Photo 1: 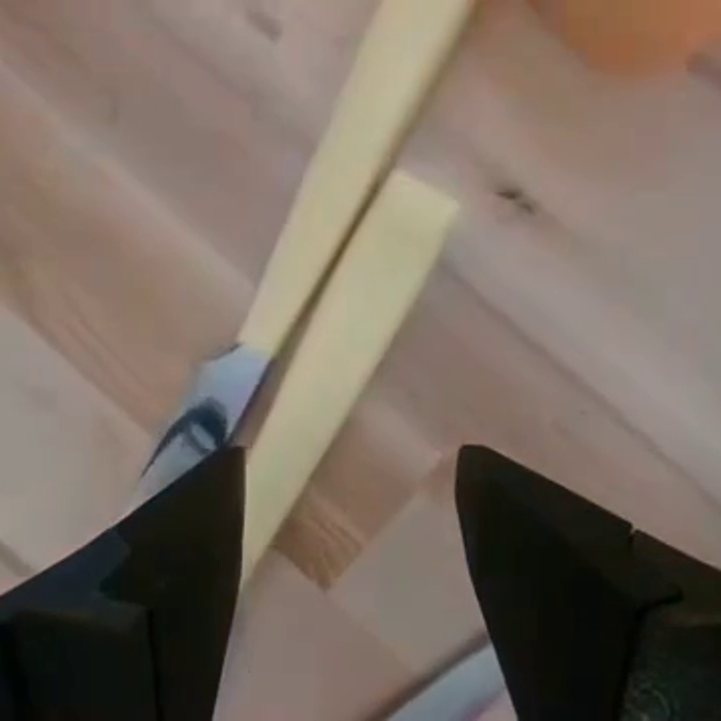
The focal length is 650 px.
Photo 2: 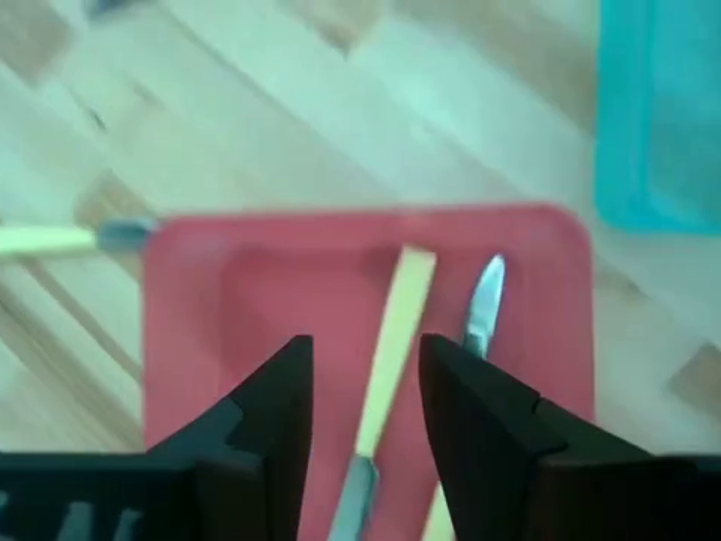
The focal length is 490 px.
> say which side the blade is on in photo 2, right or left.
Right
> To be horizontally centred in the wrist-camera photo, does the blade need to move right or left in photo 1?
Right
